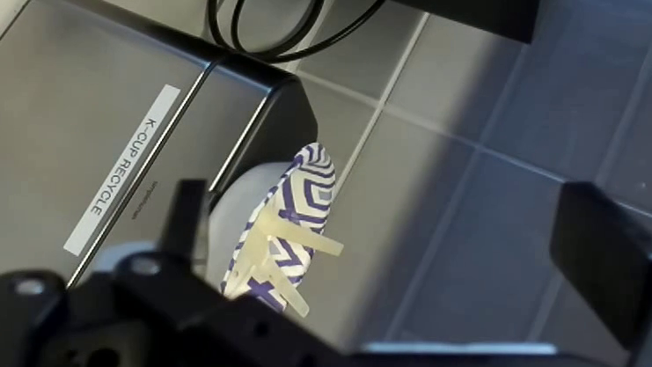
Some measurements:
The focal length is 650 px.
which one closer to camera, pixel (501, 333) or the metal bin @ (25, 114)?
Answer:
The metal bin @ (25, 114)
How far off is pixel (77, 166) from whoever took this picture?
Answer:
391 millimeters
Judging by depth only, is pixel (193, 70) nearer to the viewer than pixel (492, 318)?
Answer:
Yes
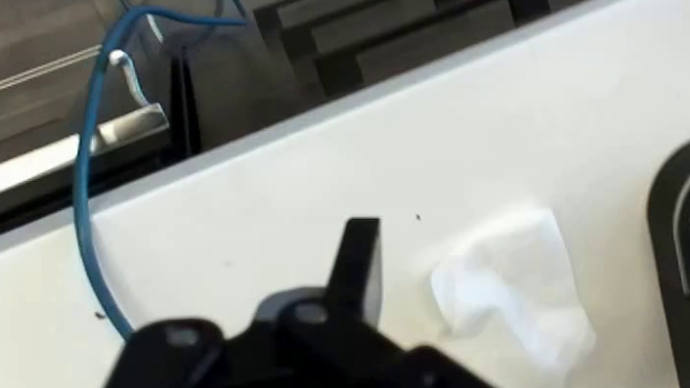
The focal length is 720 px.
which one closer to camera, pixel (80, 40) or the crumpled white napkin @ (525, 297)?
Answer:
The crumpled white napkin @ (525, 297)
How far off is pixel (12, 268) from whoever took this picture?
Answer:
487 millimeters
